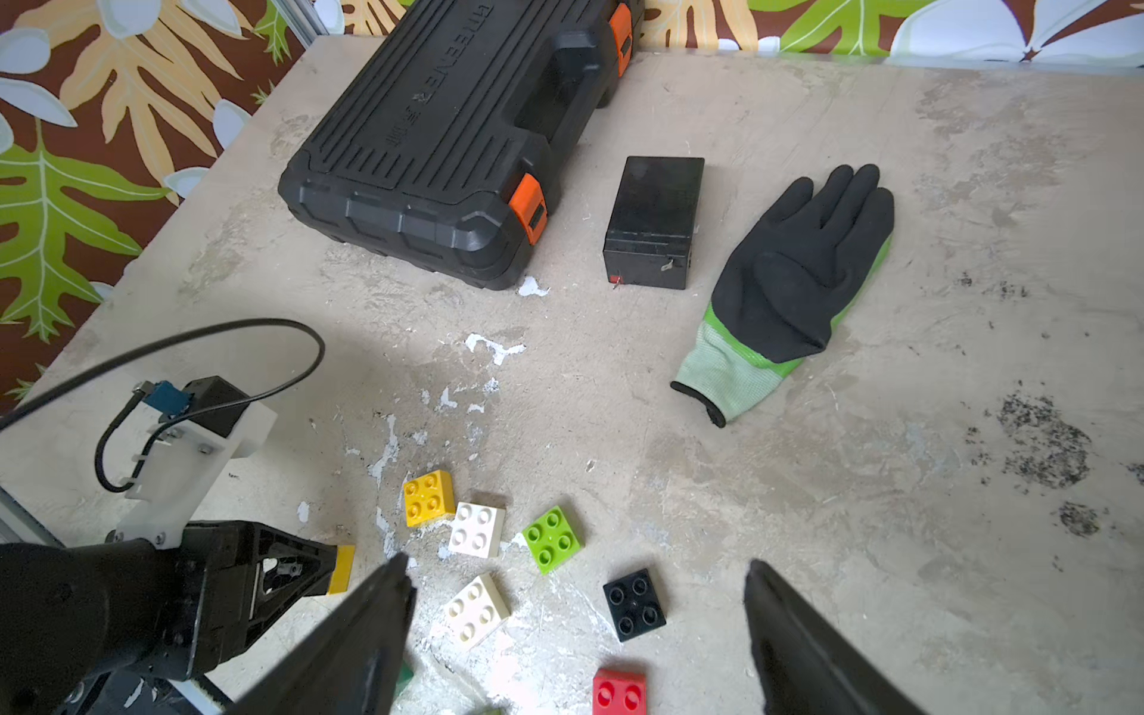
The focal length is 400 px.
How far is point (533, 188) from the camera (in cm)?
35.9
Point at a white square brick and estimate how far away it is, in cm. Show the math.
Position in the image: (475, 528)
Endpoints: (452, 526), (496, 534)
Span in pixels = sqrt((496 - 452)^2 + (534 - 526)^2) = 45 px
Actual span: about 3.5 cm
Depth = focal length * actual span / span in pixels = 400 * 3.5 / 45 = 31.1 cm
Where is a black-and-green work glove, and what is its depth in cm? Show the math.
Position in the image: (798, 273)
Endpoints: (732, 253), (837, 323)
Span in pixels = sqrt((837 - 732)^2 + (323 - 253)^2) = 126 px
Actual span: about 9.4 cm
Depth = focal length * actual span / span in pixels = 400 * 9.4 / 126 = 29.8 cm
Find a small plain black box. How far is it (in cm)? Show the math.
Position in the image: (655, 223)
Endpoints: (642, 285), (660, 156)
Span in pixels = sqrt((660 - 642)^2 + (285 - 156)^2) = 130 px
Actual span: about 10.7 cm
Depth = focal length * actual span / span in pixels = 400 * 10.7 / 130 = 32.9 cm
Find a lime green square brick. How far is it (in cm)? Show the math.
Position in the image: (553, 538)
Endpoints: (530, 552), (572, 528)
Span in pixels = sqrt((572 - 530)^2 + (552 - 528)^2) = 48 px
Actual span: about 3.3 cm
Depth = focal length * actual span / span in pixels = 400 * 3.3 / 48 = 27.5 cm
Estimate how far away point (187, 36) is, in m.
0.568
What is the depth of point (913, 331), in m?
0.304
